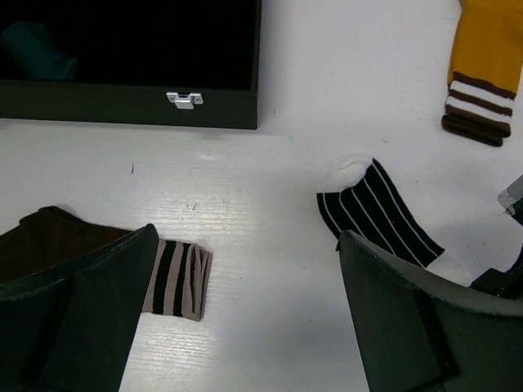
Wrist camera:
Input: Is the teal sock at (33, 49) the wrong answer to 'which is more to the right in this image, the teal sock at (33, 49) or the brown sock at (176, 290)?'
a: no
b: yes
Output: b
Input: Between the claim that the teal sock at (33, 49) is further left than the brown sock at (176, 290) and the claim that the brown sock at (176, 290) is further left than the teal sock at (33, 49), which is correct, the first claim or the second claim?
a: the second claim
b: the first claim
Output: b
